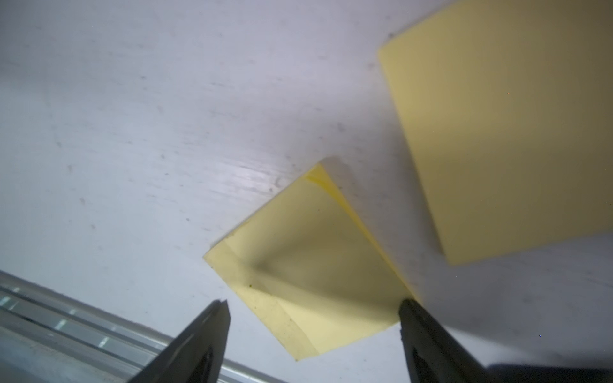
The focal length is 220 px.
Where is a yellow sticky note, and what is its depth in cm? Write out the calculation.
Pixel: (303, 262)
Opposite edges: (260, 208), (357, 339)
Size in the image = √((357 - 260)² + (339 - 208)²) = 163 px
Actual size ≈ 7.6 cm
Depth = focal length · actual size / size in the image = 220 · 7.6 / 163 = 10.3 cm
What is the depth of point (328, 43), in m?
0.065
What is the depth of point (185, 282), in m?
0.121
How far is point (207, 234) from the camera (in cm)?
10.4
